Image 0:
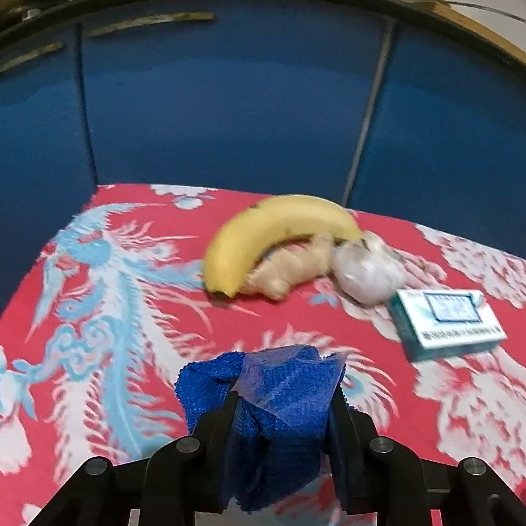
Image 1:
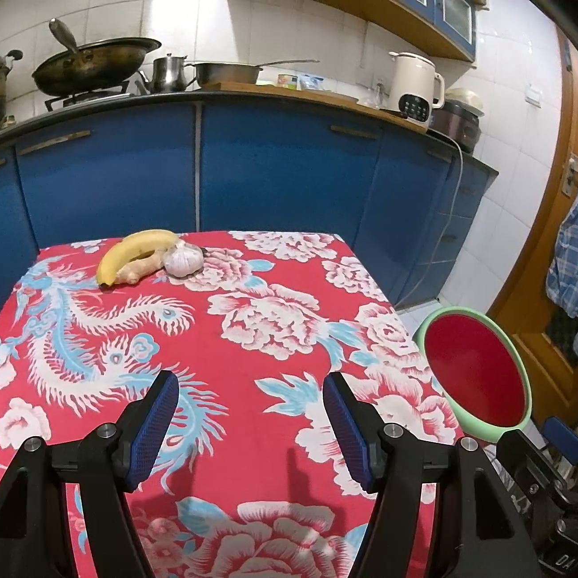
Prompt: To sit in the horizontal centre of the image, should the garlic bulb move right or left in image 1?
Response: right

